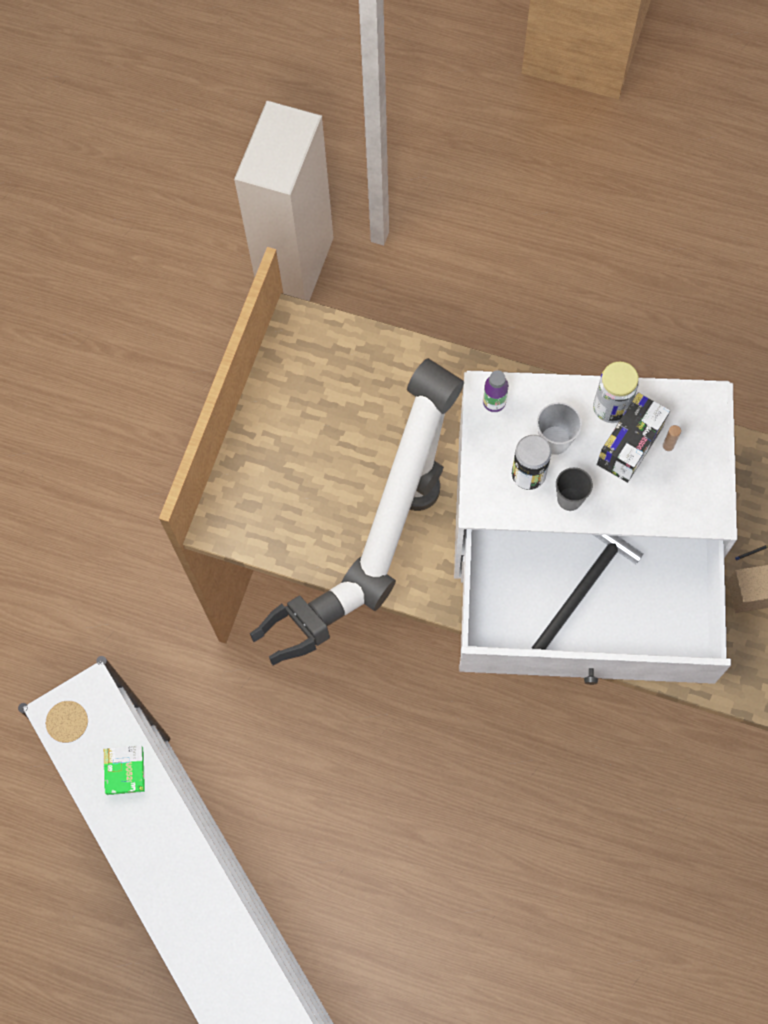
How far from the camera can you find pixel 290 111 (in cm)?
369.4

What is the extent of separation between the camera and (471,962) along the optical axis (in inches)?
141.92

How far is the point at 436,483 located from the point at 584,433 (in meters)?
0.406

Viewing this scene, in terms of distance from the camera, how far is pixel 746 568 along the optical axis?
2992 mm

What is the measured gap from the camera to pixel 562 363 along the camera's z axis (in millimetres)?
4126

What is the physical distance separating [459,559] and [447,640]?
0.946 m

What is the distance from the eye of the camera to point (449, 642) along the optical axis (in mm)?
3868

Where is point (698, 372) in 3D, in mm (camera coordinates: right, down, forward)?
(870, -386, 4110)

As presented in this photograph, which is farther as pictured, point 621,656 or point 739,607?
point 739,607

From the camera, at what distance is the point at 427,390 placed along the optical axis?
2.716 meters

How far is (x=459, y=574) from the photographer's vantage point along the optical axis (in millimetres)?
3073

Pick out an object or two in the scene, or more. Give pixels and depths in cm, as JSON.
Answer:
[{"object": "box", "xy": [632, 437], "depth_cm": 272.9}, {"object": "bottle", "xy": [495, 392], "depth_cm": 276.3}]

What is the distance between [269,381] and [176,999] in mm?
1524

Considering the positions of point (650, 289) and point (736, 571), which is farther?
point (650, 289)

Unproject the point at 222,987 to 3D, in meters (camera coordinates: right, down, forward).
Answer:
(-0.303, 0.891, 2.783)

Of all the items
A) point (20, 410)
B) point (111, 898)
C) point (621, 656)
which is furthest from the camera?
point (20, 410)

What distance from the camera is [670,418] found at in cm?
283.3

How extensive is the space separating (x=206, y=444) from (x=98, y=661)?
0.492 m
